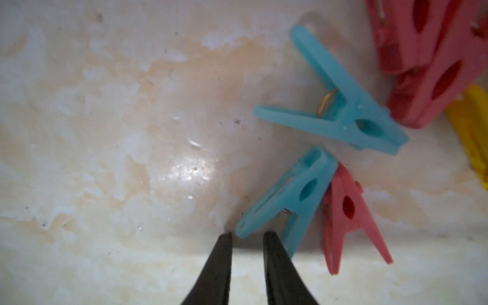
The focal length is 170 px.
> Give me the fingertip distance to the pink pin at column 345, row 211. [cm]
about 5.1 centimeters
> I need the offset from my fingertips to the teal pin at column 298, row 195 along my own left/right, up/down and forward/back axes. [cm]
1.8 centimeters right, 3.8 centimeters up, 0.3 centimeters back
